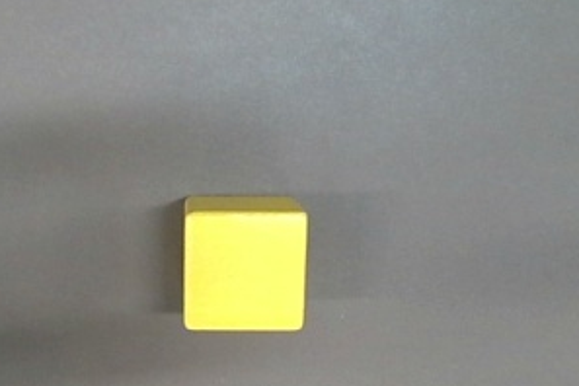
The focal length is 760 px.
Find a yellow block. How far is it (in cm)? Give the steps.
Pixel: (244, 283)
Endpoints: (186, 264), (305, 264)
Apparent size = 305 − 186 = 119 px
Real size ≈ 4.8 cm
Depth = focal length × real size ÷ apparent size = 760 × 4.8 ÷ 119 = 30.7 cm
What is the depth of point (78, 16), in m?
0.33
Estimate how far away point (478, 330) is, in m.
0.36
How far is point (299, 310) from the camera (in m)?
0.31
